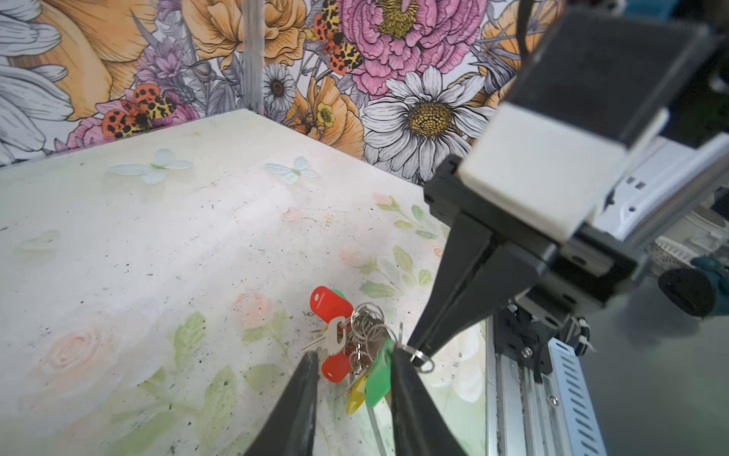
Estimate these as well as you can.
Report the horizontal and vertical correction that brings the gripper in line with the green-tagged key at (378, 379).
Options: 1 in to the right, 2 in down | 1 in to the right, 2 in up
1 in to the right, 2 in down
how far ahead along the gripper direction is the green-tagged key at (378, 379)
1 in.
